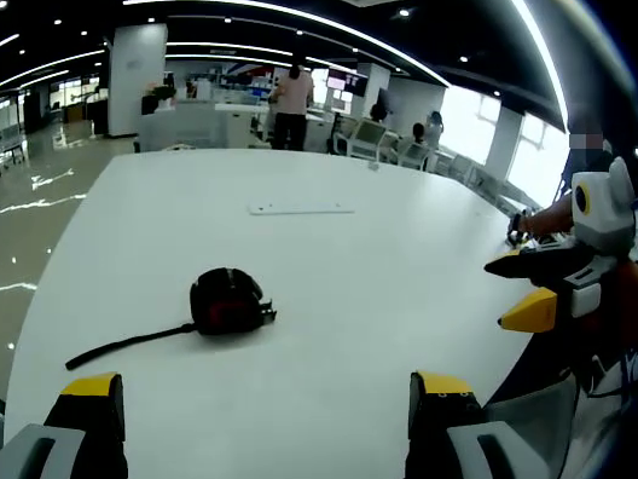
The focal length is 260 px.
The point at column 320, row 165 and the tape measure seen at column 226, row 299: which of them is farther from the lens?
point at column 320, row 165
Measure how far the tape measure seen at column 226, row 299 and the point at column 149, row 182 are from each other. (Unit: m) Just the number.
0.572
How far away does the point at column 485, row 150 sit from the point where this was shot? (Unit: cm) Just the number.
429.9
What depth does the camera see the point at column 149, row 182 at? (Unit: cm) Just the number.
61.1
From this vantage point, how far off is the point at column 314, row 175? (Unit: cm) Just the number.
92.1
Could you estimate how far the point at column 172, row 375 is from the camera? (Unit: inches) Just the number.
8.8
